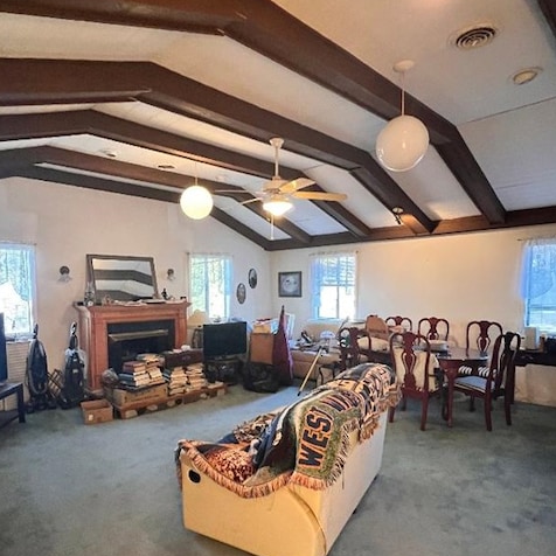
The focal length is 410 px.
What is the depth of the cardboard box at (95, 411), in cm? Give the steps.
Edges: (81, 411), (113, 411)
Actual span: about 37.4 cm
Span in the image = 113 - 81 = 32 px
Distance from the camera = focal length * actual span / span in the image = 410 * 37.4 / 32 = 479.2 cm
